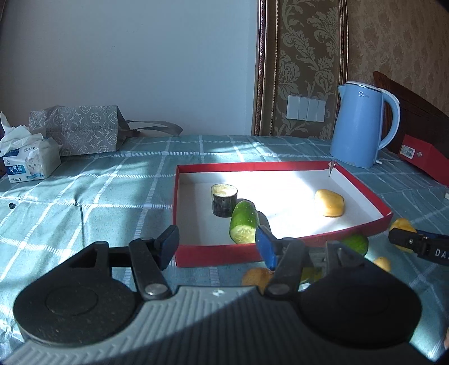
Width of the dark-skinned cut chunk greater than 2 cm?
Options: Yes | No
Yes
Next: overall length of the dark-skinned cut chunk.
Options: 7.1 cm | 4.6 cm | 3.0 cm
4.6 cm
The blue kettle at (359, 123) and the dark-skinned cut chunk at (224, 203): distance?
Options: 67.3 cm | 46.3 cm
46.3 cm
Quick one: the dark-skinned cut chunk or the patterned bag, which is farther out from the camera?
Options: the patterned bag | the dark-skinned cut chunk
the patterned bag
